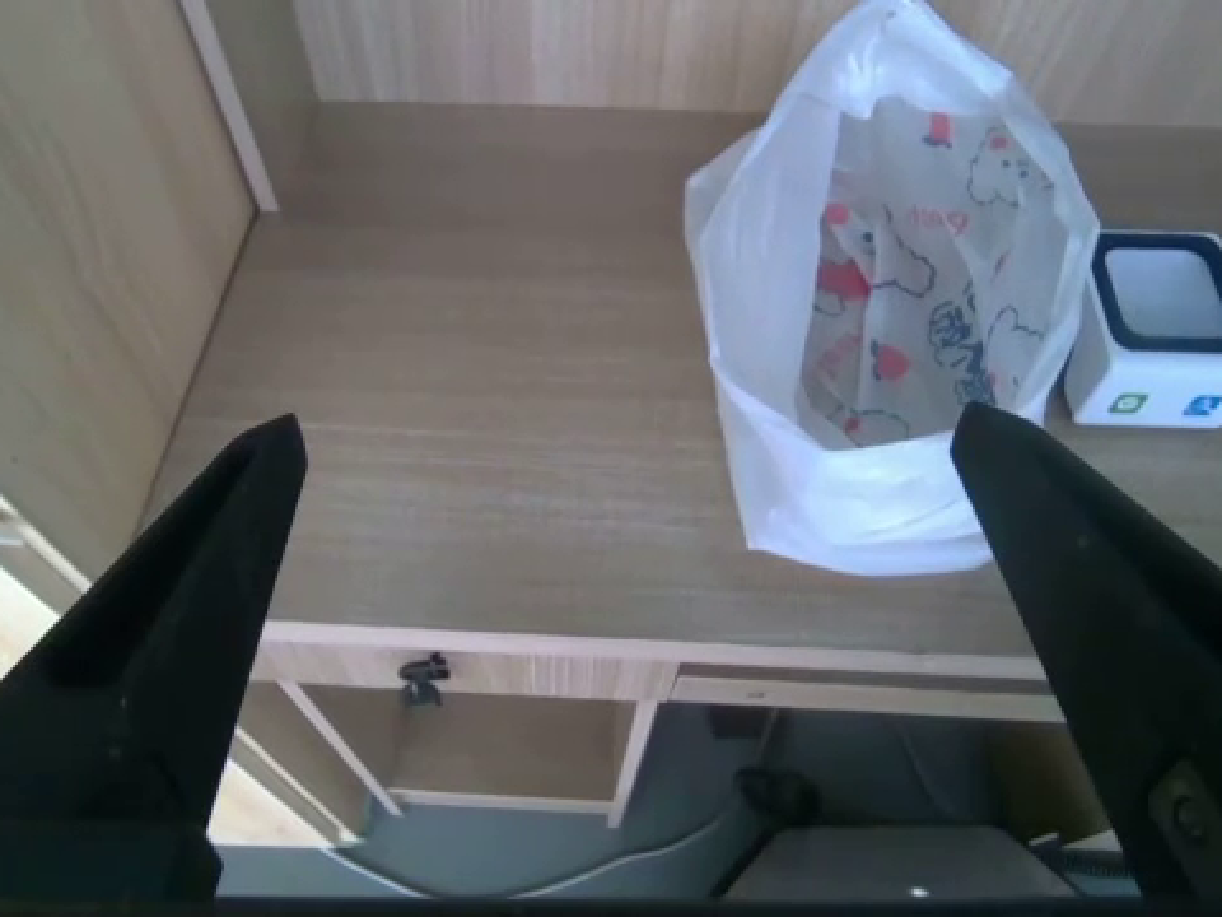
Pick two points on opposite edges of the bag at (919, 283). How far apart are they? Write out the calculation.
Physical size ≈ 19.9 cm
Edges: (705, 323), (1091, 252)
Apparent size = √((1091 - 705)² + (323 - 252)²) = 392 px
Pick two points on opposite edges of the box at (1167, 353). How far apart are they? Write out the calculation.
Physical size ≈ 11.7 cm
Edges: (1167, 233), (1167, 426)
Apparent size = 426 - 233 = 193 px
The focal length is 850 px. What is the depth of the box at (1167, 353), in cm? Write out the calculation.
Depth = focal length × physical size / apparent size = 850 × 11.7 / 193 = 51.5 cm
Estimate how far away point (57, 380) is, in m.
0.393
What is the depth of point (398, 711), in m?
0.984
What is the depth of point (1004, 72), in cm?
52.0
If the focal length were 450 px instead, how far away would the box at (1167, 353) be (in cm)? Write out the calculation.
Depth = focal length × physical size / apparent size = 450 × 11.7 / 193 = 27.3 cm
